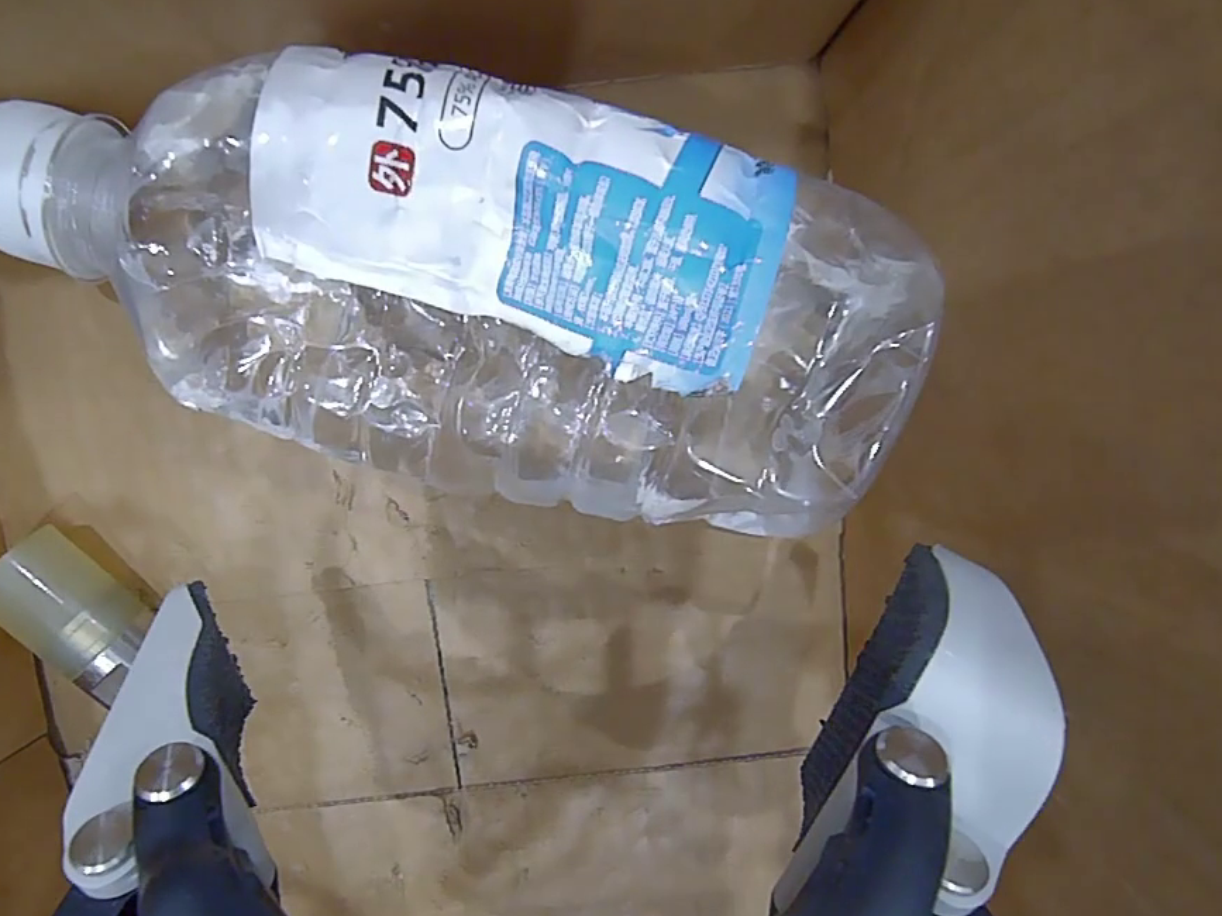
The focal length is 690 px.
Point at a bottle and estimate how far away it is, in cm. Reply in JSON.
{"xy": [448, 278], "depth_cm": 11.7}
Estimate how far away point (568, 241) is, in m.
0.111
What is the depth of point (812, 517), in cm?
12.4
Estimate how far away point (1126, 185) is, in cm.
7.5
